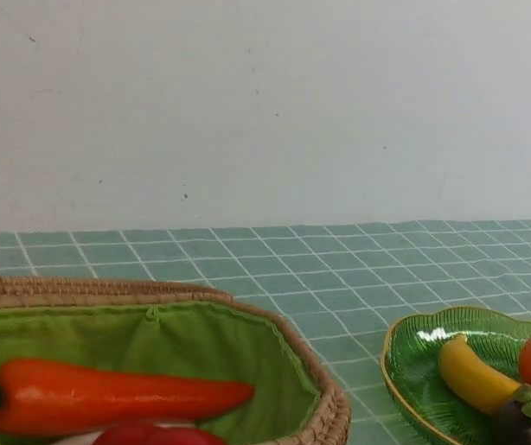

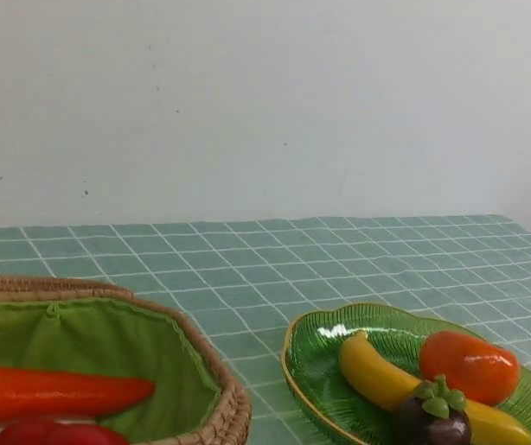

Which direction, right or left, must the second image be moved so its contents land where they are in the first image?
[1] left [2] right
[2] right
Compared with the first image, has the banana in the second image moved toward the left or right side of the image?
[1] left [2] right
[1] left
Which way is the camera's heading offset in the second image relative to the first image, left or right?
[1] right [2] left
[1] right
